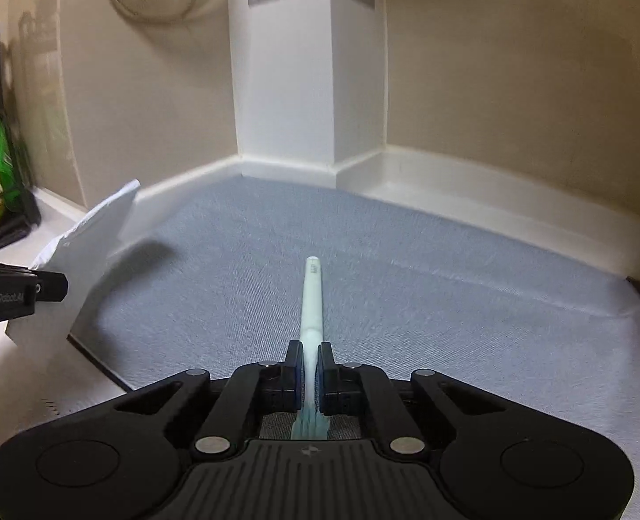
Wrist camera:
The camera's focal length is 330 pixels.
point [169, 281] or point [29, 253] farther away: Point [29, 253]
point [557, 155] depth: 333 mm
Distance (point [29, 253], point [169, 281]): 310 mm
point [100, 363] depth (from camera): 167 mm
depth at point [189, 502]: 37 mm
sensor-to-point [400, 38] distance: 374 mm
